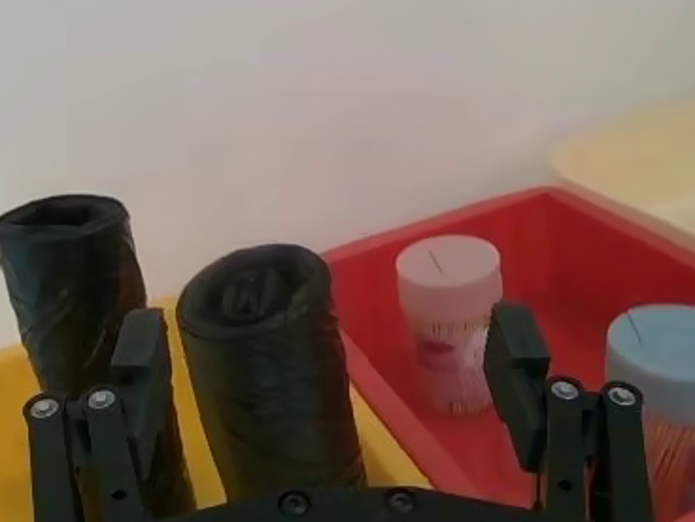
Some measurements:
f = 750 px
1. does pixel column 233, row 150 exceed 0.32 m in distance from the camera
Yep.
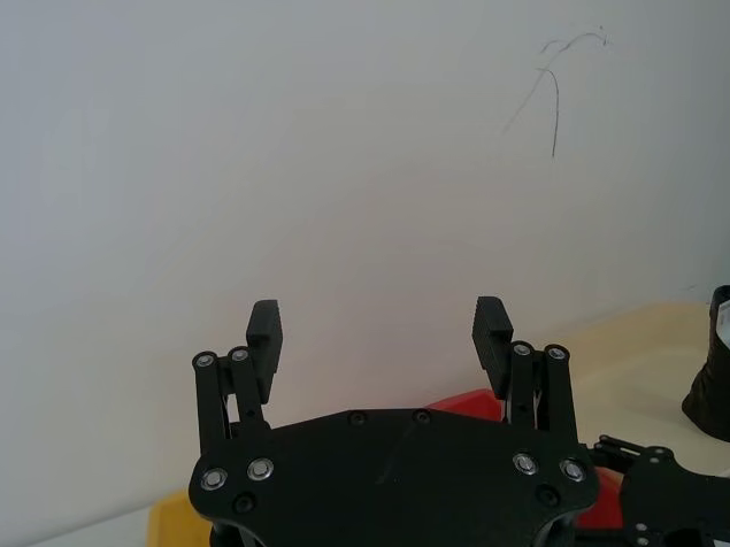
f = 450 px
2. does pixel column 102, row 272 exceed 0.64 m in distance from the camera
Nope.
